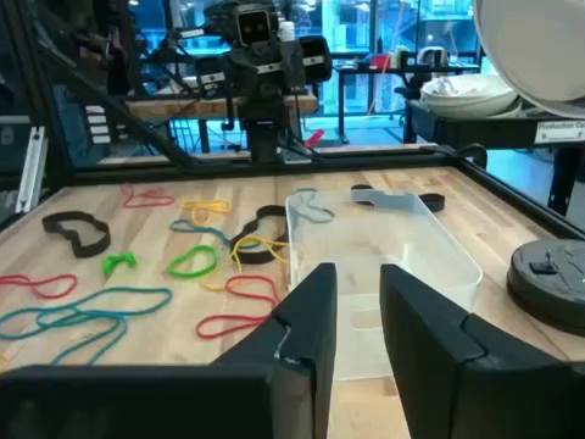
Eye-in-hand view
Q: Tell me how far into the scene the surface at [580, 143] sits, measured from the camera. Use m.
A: ~1.239 m
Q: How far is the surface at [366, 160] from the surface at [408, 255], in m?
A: ~0.368 m
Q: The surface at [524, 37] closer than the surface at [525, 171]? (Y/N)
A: Y
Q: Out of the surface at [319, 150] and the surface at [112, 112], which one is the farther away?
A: the surface at [319, 150]
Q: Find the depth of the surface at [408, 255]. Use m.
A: ~0.439 m
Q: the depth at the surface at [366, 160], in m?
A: ~0.771 m
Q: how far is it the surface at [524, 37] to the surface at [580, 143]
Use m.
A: ~1.293 m
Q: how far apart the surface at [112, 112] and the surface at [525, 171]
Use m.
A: ~2.617 m
